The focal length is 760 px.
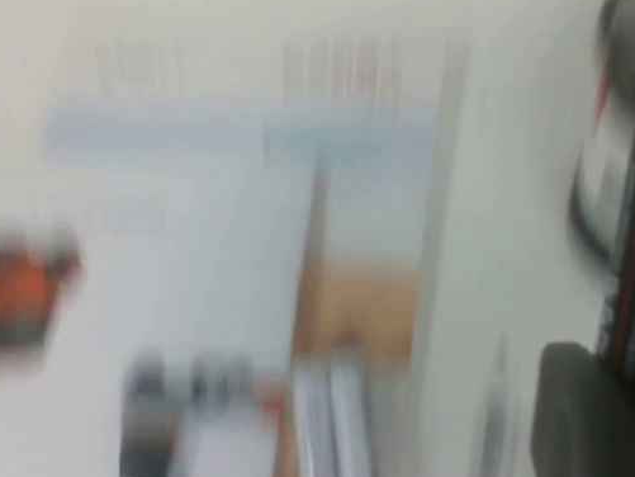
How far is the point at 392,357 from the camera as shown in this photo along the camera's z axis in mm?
322

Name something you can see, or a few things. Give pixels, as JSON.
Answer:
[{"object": "holder", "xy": [595, 161]}]

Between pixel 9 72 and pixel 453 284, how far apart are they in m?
0.27

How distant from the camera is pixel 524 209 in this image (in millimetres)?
353

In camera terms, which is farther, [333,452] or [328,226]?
[328,226]

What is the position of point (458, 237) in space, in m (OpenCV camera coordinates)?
(0.064, 0.000, 0.350)

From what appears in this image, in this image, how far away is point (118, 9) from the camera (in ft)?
1.45

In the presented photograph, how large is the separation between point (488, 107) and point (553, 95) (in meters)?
0.03

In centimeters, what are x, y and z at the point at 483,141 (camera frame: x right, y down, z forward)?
(8.1, -4.7, 37.6)

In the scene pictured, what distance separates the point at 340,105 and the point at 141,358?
164 mm

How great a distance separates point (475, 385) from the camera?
310 millimetres

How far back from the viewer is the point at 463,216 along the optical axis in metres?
0.35

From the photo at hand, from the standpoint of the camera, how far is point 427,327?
0.33 m

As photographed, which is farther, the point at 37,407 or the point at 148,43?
the point at 148,43

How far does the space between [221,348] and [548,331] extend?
0.14 m

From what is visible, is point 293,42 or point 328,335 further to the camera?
point 293,42

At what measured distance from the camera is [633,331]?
11.3 centimetres

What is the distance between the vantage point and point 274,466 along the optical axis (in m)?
0.30
